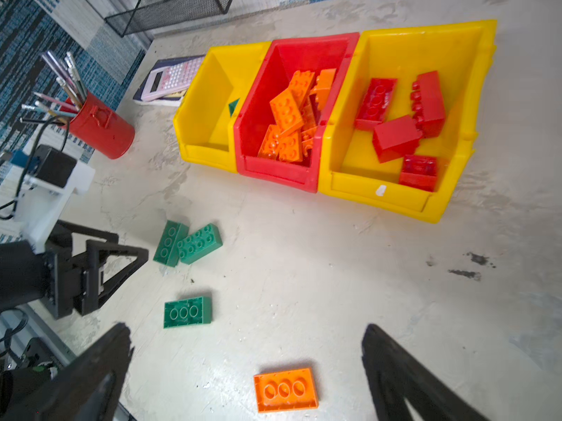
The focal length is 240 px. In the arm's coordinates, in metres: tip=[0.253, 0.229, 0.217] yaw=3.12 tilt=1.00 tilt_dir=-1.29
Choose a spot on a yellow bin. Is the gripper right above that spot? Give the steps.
Yellow bin: pixel (452, 50)
Spot straight below the gripper: (322, 336)
Offset right in the picture ≈ 0.180 m
Offset up in the picture ≈ 0.250 m
Picture right, in the arm's axes = (cos(yaw), sin(yaw)) = (cos(3.12), sin(3.12)) = (-1.000, 0.022)
Picture up, in the arm's axes = (-sin(yaw), cos(yaw)) = (-0.022, -1.000)
Move = offset right × picture right + offset up × picture up = 0.180 × (-1.000, 0.022) + 0.250 × (-0.022, -1.000) = (-0.185, -0.246) m
Target = tip + move = (0.253, 0.229) + (-0.185, -0.246) = (0.068, -0.017) m
Distance to move = √((-0.185)² + (-0.246)²) = 0.308 m
Lined up (within 0.02 m)? 0.308 ≥ 0.02, so no
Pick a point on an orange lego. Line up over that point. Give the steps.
Orange lego: pixel (286, 389)
Spot straight below the gripper: (322, 336)
Offset right in the picture ≈ -0.043 m
Offset up in the picture ≈ -0.047 m
Picture right, in the arm's axes = (cos(yaw), sin(yaw)) = (cos(3.12), sin(3.12)) = (-1.000, 0.022)
Picture up, in the arm's axes = (-sin(yaw), cos(yaw)) = (-0.022, -1.000)
Move = offset right × picture right + offset up × picture up = -0.043 × (-1.000, 0.022) + (-0.047) × (-0.022, -1.000) = (0.044, 0.046) m
Target = tip + move = (0.253, 0.229) + (0.044, 0.046) = (0.297, 0.275) m
Distance to move = √(0.044² + 0.046²) = 0.064 m
Lined up to begin with (within 0.02 m)? 0.064 ≥ 0.02, so no
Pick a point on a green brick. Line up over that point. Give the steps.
Green brick: pixel (185, 312)
Spot straight below the gripper: (322, 336)
Offset right in the picture ≈ -0.175 m
Offset up in the picture ≈ 0.028 m
Picture right, in the arm's axes = (cos(yaw), sin(yaw)) = (cos(3.12), sin(3.12)) = (-1.000, 0.022)
Picture up, in the arm's axes = (-sin(yaw), cos(yaw)) = (-0.022, -1.000)
Move = offset right × picture right + offset up × picture up = -0.175 × (-1.000, 0.022) + 0.028 × (-0.022, -1.000) = (0.174, -0.032) m
Target = tip + move = (0.253, 0.229) + (0.174, -0.032) = (0.427, 0.197) m
Distance to move = √(0.174² + (-0.032)²) = 0.177 m
Lined up to begin with (within 0.02 m)? 0.177 ≥ 0.02, so no
